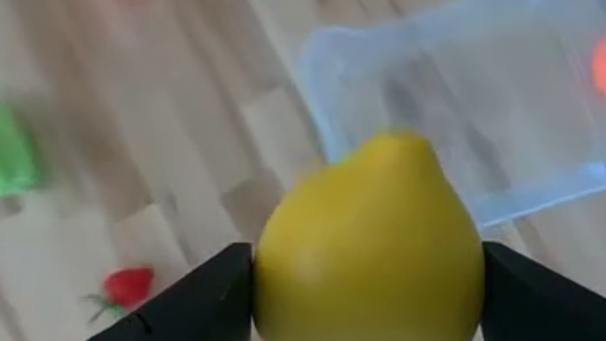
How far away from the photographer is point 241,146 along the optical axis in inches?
15.72

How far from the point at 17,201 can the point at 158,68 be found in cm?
14.3

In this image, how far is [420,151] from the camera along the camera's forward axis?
100 millimetres

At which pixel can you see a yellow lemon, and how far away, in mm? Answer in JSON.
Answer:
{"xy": [369, 273], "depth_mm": 89}

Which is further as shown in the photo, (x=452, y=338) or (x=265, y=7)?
(x=265, y=7)

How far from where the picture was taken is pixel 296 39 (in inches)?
15.76

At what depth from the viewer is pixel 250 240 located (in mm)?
395

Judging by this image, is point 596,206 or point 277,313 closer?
point 277,313

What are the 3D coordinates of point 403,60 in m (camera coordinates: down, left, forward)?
(-0.079, -0.072, 0.392)

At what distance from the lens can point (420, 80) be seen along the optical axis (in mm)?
390

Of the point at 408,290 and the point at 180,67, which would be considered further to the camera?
the point at 180,67

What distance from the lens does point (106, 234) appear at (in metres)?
0.404

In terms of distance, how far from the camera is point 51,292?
15.95 inches

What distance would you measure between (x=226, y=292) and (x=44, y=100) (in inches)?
15.14

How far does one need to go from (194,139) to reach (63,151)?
9.8 cm

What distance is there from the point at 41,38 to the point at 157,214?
0.160 metres

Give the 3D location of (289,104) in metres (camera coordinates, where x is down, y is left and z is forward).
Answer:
(-0.048, 0.009, 0.398)

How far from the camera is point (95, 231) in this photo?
40.5 cm
